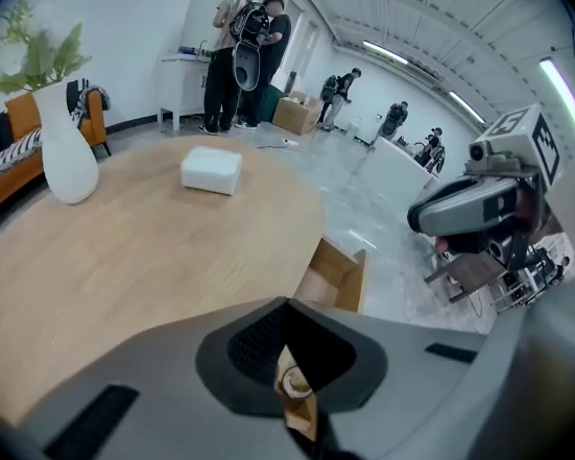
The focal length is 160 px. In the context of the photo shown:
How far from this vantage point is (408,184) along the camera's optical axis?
163.7 centimetres

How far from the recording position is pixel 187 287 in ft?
0.546

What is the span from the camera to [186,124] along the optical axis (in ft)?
4.841

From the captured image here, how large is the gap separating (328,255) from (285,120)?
2700mm

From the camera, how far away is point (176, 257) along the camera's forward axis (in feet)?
0.600

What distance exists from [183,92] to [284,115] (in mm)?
1629

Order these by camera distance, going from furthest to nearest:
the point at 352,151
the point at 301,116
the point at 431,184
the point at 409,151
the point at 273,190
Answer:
the point at 409,151
the point at 352,151
the point at 301,116
the point at 431,184
the point at 273,190

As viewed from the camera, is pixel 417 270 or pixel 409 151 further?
pixel 409 151

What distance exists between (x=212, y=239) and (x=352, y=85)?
19.760 feet

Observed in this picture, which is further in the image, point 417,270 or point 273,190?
point 417,270

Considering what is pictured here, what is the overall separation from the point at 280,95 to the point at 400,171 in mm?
2164

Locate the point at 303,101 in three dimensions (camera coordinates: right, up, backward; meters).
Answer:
(0.276, 2.216, -2.245)

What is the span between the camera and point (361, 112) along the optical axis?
4011 mm

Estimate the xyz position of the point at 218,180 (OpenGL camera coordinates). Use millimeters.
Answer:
(-121, 86, -256)

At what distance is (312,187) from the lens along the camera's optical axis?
16.24 inches

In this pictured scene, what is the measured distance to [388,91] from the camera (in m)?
3.263

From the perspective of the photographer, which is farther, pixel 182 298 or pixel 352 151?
pixel 352 151

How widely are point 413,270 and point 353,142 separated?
4.076 metres

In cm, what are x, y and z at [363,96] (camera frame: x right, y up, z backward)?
(238.8, 413.3, -368.9)

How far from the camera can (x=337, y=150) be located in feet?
8.408

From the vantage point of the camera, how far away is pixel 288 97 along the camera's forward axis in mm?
2211

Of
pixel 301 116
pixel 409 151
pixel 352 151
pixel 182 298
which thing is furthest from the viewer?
pixel 409 151

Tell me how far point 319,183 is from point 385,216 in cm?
78.3
